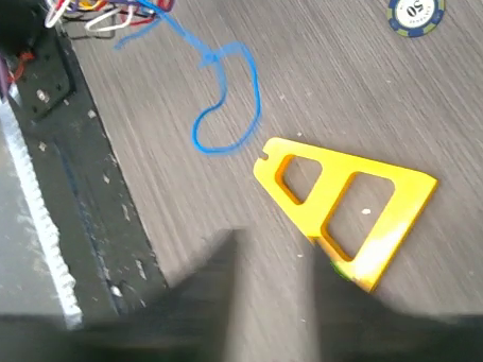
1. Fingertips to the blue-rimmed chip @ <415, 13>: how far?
25.0 centimetres
